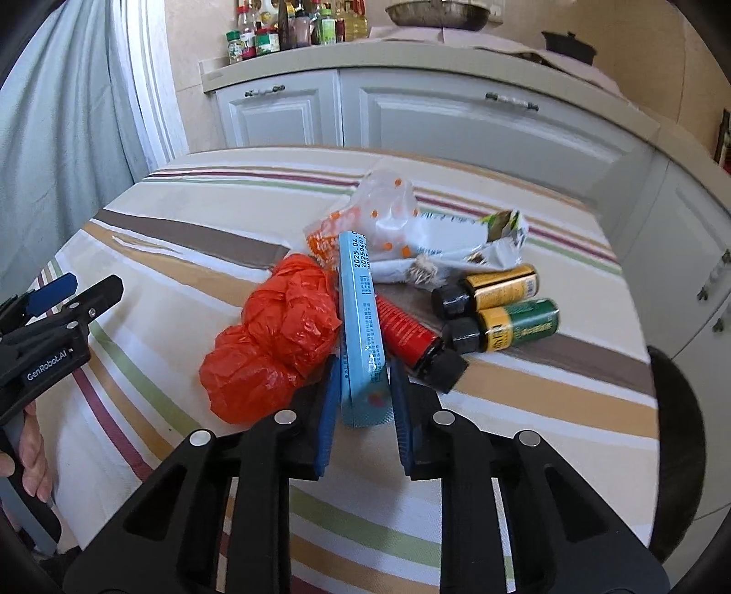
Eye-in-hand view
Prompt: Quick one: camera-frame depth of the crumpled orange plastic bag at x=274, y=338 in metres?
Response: 0.11 meters.

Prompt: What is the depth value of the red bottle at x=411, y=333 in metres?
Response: 0.13 meters.

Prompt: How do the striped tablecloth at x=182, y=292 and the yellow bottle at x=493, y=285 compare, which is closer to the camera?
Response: The yellow bottle.

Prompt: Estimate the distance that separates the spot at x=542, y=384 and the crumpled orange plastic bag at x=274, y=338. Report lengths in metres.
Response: 0.14 meters.

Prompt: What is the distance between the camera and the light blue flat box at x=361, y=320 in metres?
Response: 0.12 meters.

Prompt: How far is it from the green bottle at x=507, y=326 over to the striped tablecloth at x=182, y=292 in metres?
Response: 0.22 meters.

